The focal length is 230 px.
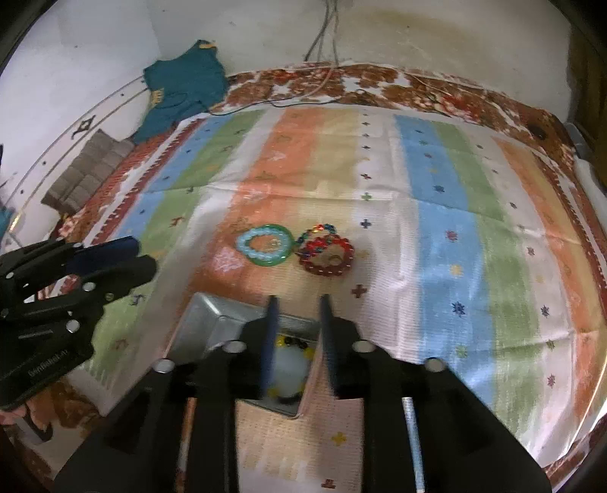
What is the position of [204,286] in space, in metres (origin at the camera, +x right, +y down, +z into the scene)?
(-0.135, 0.052, 0.299)

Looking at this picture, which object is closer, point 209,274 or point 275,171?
point 209,274

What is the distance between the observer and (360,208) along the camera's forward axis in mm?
354

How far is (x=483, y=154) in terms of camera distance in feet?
1.425

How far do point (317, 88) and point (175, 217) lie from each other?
2.136 feet

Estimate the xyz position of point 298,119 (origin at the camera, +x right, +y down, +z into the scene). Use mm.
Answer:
(-11, -345, 561)

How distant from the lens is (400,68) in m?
0.668

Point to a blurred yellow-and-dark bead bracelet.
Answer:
(290, 360)

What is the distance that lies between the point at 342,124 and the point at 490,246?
44.3 centimetres

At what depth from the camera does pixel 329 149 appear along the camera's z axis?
46.3cm

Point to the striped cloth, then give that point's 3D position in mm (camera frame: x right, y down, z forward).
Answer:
(448, 243), at (216, -7, 300)

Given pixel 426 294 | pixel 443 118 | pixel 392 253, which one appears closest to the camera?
pixel 426 294

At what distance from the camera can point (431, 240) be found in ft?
1.000

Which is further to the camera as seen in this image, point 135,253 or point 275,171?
point 275,171

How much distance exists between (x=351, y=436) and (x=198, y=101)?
1.051 m

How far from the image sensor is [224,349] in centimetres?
7.7

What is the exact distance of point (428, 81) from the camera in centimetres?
62.6

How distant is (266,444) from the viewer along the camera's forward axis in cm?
17.4

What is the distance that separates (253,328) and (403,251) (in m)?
0.266
